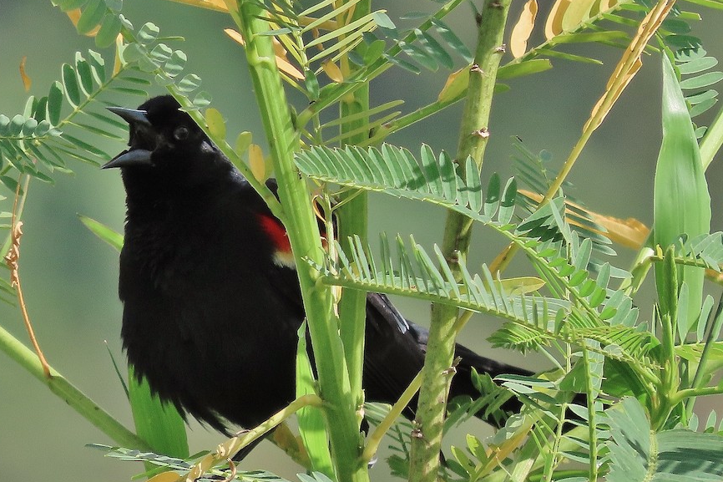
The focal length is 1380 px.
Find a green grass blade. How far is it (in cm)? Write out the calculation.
Pixel: (679, 193)
Edge pixels: (664, 54), (685, 332)
Size in the image = sqrt((685 - 664)^2 + (332 - 54)^2) = 279 px
Actual size: about 10.1 cm
Distance from the camera = focal length * actual size / size in the image = 1380 * 10.1 / 279 = 50.0 cm
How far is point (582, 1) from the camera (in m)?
0.525
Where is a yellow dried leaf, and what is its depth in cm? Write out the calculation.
Pixel: (609, 224)
Edge pixels: (518, 190), (646, 239)
Size in the image = sqrt((646 - 518)^2 + (239 - 190)^2) = 137 px
Actual size: about 5.8 cm
Distance from the camera = focal length * actual size / size in the image = 1380 * 5.8 / 137 = 58.4 cm
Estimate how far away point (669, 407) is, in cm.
48.1
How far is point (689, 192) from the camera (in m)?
0.499
